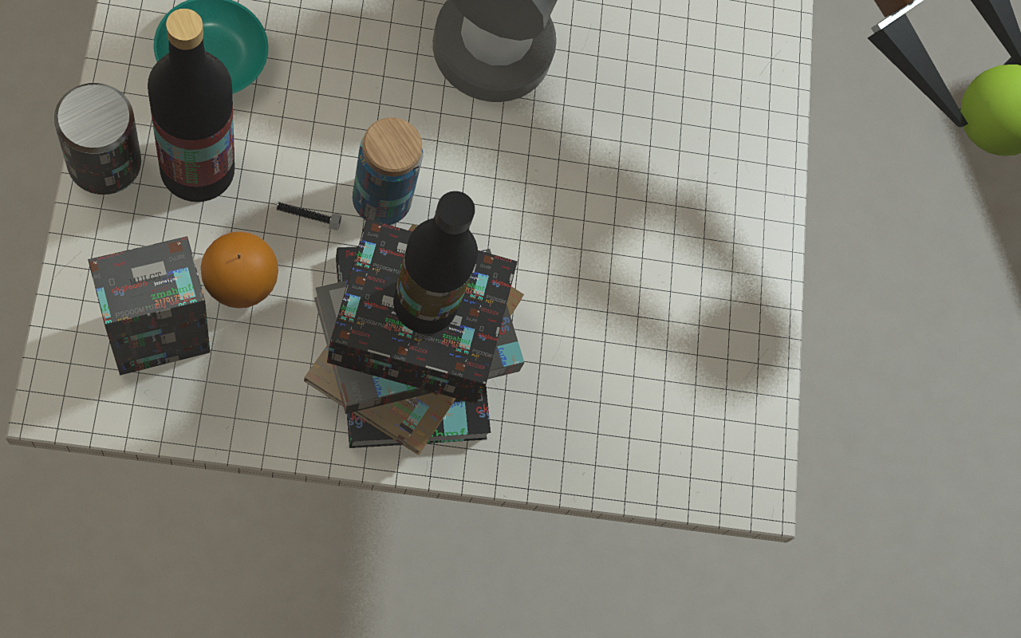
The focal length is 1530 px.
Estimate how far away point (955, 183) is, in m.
2.71
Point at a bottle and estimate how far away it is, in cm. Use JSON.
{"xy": [437, 266], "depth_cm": 125.9}
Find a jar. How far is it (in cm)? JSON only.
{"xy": [387, 171], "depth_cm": 145.5}
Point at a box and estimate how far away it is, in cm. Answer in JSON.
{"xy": [151, 305], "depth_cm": 135.5}
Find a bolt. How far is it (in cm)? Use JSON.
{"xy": [312, 215], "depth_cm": 156.5}
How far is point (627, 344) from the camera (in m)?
1.59
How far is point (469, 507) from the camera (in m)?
2.40
